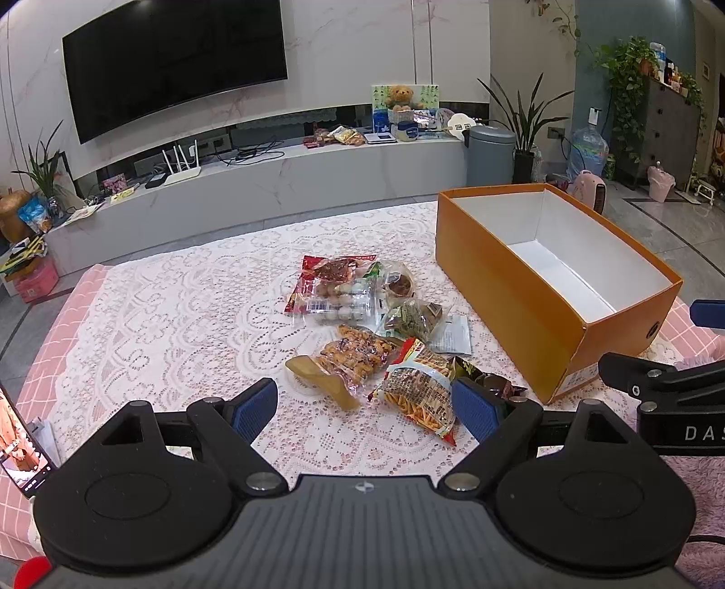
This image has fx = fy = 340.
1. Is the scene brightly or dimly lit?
Brightly lit
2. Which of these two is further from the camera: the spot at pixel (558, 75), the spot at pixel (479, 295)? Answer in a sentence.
That's the spot at pixel (558, 75).
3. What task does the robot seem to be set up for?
It seems to be packing the packaged items on the table into the open box.
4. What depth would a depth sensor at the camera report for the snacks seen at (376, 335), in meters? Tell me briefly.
0.4 m.
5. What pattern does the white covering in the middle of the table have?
It has a lacy, floral-looking pattern.
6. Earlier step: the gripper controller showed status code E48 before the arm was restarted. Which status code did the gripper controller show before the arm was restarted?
E48
